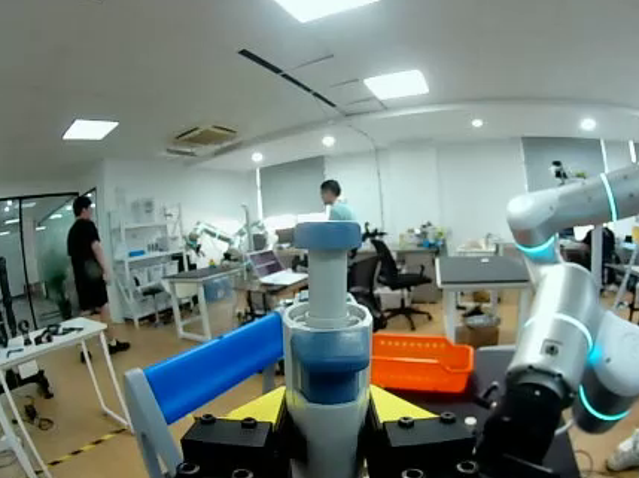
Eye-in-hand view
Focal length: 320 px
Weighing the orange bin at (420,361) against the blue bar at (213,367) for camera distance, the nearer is the blue bar.
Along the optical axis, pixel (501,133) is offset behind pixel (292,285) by 2.10 meters.
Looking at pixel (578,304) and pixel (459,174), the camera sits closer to pixel (578,304).
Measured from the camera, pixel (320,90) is 3.21 meters away.
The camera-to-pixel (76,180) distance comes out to 4.52 meters.
